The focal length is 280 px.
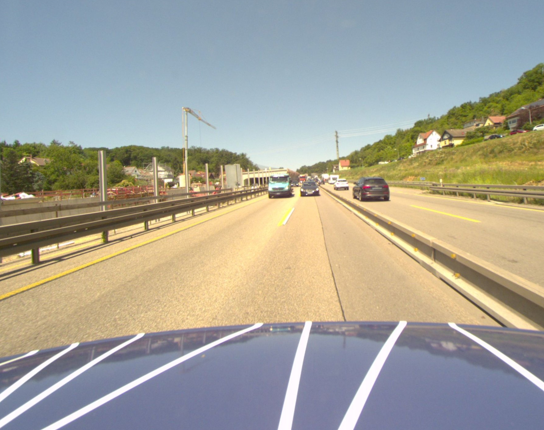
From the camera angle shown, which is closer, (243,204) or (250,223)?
(250,223)

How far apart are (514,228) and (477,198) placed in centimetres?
980

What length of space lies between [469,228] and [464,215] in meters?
3.25

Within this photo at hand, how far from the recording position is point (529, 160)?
3713cm

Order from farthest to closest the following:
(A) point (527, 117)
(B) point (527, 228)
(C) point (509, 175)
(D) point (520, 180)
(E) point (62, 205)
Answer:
(A) point (527, 117) → (E) point (62, 205) → (C) point (509, 175) → (D) point (520, 180) → (B) point (527, 228)

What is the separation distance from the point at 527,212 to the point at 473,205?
314 cm

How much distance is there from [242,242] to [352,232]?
10.7 ft

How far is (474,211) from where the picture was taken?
11306 millimetres

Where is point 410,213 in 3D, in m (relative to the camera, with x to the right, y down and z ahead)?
(6.24, -0.04, 11.79)

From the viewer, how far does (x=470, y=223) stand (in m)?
8.66

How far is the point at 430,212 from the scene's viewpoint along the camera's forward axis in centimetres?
1156

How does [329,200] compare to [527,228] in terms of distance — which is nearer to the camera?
[527,228]

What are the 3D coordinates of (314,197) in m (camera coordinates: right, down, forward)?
(3.91, -1.54, 24.49)

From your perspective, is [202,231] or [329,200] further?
[329,200]

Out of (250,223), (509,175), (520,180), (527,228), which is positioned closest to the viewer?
(527,228)

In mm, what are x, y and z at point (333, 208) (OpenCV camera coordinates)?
(3519, -368, 15198)

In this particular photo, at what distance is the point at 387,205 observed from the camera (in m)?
15.2

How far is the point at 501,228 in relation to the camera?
7.67 metres

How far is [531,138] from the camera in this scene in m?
42.9

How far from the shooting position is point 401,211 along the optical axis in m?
12.6

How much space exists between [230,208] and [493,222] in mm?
14340

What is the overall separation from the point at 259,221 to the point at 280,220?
36.5 inches

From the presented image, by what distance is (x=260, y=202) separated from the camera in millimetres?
22246
